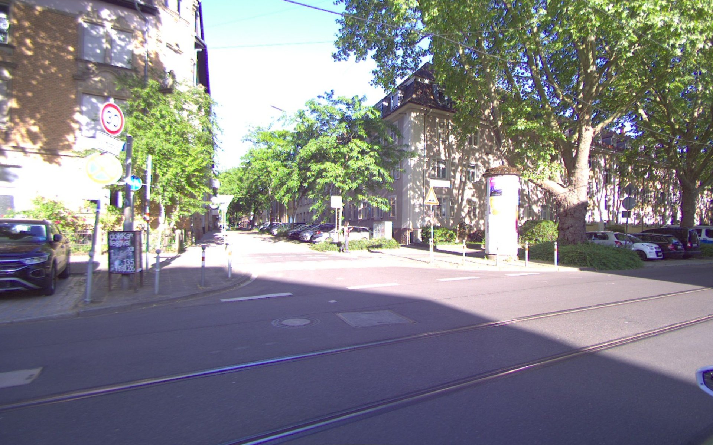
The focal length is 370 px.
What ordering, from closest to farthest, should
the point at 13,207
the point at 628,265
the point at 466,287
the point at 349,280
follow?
the point at 466,287 < the point at 349,280 < the point at 628,265 < the point at 13,207

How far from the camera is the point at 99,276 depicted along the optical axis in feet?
31.1

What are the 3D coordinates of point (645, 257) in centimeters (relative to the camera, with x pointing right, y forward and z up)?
(1526, 1946, -167)

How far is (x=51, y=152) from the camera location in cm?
1695

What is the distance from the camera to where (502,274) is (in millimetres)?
11456

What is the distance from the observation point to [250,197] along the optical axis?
237 feet

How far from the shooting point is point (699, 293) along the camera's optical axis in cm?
882

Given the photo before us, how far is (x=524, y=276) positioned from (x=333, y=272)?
5.81 metres

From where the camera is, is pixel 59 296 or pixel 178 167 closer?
pixel 59 296

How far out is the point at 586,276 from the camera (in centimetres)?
1127

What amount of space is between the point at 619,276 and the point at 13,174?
24642 millimetres

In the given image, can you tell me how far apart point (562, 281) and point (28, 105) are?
22576mm

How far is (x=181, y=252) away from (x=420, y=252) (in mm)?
10917

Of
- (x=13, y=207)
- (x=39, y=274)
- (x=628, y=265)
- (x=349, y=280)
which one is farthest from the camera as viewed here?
(x=13, y=207)

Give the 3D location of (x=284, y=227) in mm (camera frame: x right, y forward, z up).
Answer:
(-8032, 39392, -260)

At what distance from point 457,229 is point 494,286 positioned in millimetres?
18960

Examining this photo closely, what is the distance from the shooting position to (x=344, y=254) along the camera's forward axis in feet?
52.1

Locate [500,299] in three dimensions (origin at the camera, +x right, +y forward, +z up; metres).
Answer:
(2.99, 7.77, -1.51)

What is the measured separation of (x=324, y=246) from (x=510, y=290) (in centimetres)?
1376

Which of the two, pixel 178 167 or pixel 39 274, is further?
pixel 178 167

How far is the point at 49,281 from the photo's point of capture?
7.76m

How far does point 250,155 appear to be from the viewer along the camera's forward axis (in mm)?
35441

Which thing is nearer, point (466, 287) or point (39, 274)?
point (39, 274)
